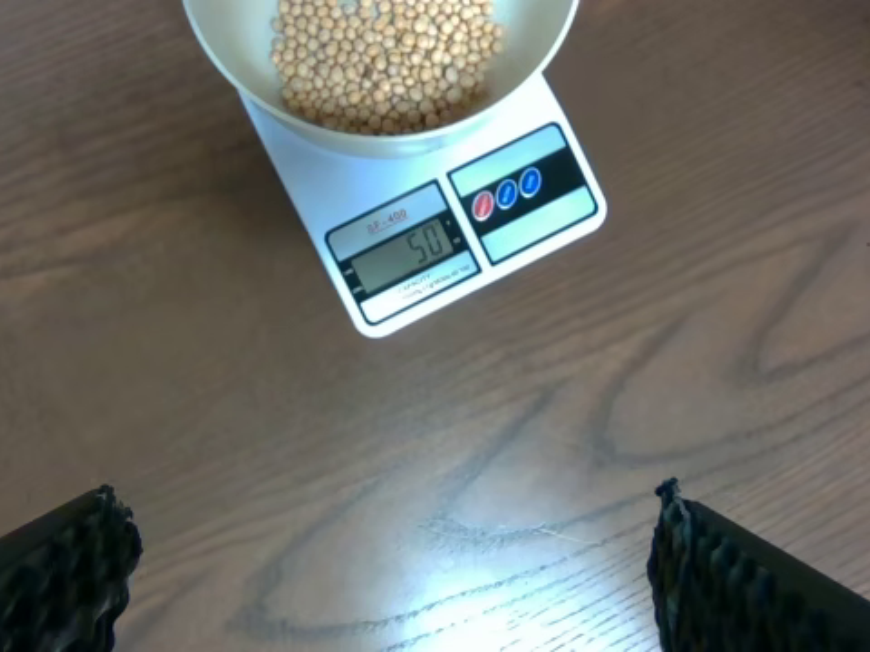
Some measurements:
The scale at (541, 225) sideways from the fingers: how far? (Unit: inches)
Should be 3.0 inches right.
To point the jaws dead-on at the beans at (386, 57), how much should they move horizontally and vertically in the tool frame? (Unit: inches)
Go 0.3 inches left and 2.5 inches up.
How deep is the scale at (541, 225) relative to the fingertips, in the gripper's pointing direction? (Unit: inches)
Estimated 9.4 inches.
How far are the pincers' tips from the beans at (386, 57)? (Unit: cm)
roughly 25.8 centimetres
